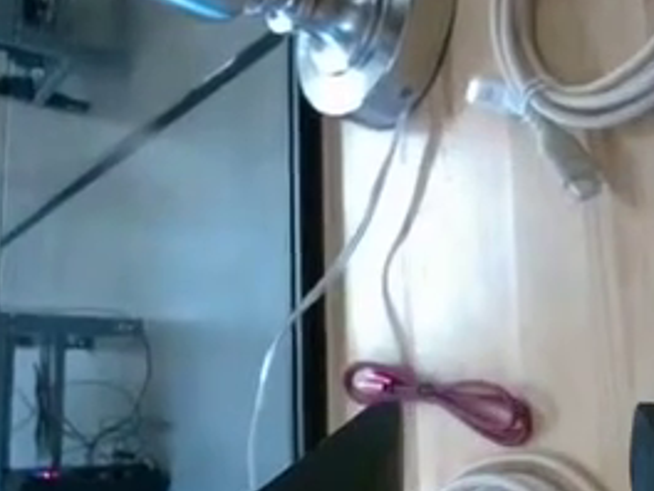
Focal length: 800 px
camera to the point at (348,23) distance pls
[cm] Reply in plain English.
About 51.0 centimeters.

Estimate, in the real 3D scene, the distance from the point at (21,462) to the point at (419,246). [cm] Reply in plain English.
That's roughly 295.9 centimeters.

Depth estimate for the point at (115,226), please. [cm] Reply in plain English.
The depth is 377.8 centimeters.

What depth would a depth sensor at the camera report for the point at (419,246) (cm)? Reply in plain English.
About 48.6 centimeters from the camera.

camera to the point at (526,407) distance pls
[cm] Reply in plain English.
Looks like 39.8 centimeters.

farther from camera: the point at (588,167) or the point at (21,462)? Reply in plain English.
It's the point at (21,462).

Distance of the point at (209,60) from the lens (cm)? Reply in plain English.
Roughly 325.7 centimeters from the viewpoint.

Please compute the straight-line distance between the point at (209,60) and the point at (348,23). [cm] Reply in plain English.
roughly 284.3 centimeters

